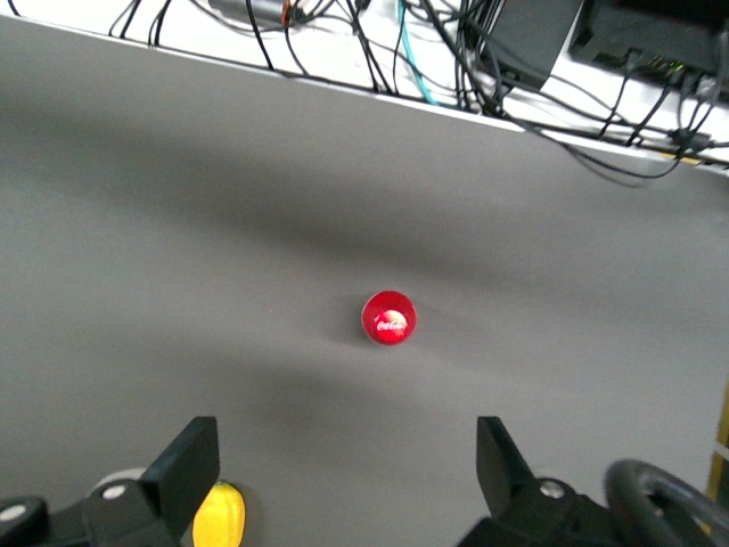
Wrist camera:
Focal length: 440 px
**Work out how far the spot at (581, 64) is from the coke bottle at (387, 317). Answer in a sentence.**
distance from the spot at (581, 64) to the coke bottle at (387, 317) is roughly 41.5 cm

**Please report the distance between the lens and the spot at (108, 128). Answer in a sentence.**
The spot at (108, 128) is at a depth of 52.2 cm.

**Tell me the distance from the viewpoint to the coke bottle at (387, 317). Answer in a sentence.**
Along the camera's viewing axis, the coke bottle at (387, 317) is 33.3 cm out.

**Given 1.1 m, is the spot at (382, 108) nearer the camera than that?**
yes

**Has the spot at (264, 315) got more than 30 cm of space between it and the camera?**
yes

